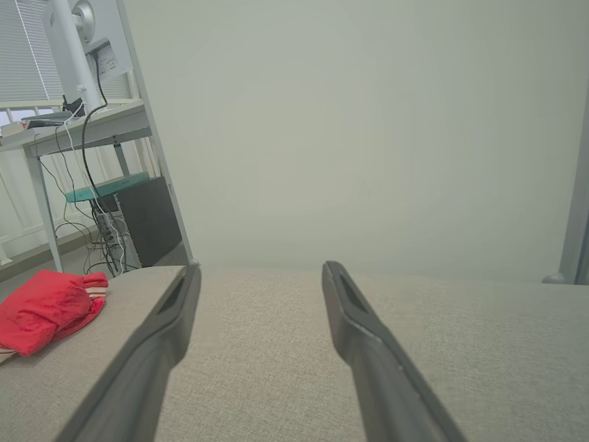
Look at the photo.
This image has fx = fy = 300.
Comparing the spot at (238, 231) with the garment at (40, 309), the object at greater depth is the spot at (238, 231).
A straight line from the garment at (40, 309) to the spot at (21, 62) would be 265 cm long.
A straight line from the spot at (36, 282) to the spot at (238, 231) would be 53 cm long.
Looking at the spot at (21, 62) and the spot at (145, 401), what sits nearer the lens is the spot at (145, 401).
